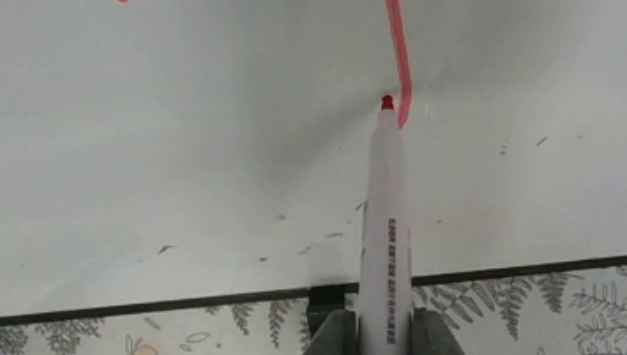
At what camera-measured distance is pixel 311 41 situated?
0.183 metres

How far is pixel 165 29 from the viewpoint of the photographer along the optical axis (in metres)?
0.183

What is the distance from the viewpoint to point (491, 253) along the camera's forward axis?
25.9 centimetres

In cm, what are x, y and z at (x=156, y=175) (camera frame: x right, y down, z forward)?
(-4.4, 0.0, 22.5)

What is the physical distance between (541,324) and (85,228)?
0.552 feet

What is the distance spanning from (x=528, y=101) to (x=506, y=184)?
1.39 inches

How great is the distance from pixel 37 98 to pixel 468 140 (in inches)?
4.48

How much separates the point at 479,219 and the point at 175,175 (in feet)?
0.315

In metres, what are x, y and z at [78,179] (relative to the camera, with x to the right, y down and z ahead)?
(-0.066, 0.001, 0.225)

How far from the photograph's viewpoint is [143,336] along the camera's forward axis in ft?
0.976

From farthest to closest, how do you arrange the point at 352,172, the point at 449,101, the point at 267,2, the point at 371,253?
the point at 352,172, the point at 449,101, the point at 267,2, the point at 371,253

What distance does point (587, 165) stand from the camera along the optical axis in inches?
8.77

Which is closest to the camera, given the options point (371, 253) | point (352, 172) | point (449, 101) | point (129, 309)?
point (371, 253)

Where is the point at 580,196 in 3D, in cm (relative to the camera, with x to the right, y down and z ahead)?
(8.5, 0.6, 23.5)

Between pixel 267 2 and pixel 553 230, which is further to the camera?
pixel 553 230

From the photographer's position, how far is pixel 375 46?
179mm

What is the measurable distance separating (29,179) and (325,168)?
0.084 metres

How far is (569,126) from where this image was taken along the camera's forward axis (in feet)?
0.691

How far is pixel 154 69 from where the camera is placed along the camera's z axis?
0.193 m

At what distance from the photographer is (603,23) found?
18.2 centimetres

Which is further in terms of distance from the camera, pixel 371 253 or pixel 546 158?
pixel 546 158

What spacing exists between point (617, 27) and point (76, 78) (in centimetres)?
13.3

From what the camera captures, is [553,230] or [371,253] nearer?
[371,253]
